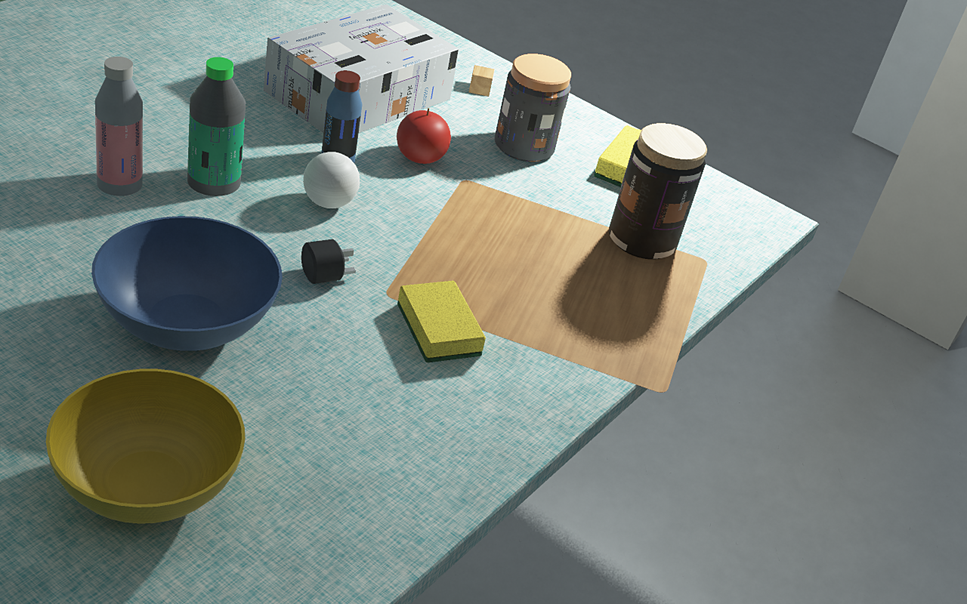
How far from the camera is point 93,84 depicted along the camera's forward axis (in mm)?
1590

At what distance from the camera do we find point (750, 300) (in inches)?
102.19

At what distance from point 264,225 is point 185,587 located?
1.703ft

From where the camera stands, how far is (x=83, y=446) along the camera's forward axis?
1090 millimetres

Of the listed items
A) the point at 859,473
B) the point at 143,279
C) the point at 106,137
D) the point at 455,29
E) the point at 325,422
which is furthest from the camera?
the point at 455,29

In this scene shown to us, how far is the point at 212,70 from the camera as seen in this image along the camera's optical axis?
1.364 meters

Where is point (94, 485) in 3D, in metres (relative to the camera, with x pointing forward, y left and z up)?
(1.074, 0.340, -0.161)

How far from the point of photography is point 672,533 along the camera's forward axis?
2.039m

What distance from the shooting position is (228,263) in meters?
1.309

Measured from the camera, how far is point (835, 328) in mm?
2570

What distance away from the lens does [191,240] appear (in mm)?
1306

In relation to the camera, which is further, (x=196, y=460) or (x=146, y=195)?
(x=146, y=195)

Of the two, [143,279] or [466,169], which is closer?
[143,279]

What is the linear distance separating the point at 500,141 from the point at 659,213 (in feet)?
0.905

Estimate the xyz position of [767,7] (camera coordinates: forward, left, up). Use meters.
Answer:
(3.828, -0.884, 0.917)

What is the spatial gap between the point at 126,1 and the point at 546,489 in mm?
1016

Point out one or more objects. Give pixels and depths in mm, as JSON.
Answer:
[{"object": "sponge", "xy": [440, 321], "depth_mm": 1300}, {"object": "bowl", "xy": [186, 281], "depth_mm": 1305}]

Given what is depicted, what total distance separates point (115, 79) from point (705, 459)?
50.44 inches
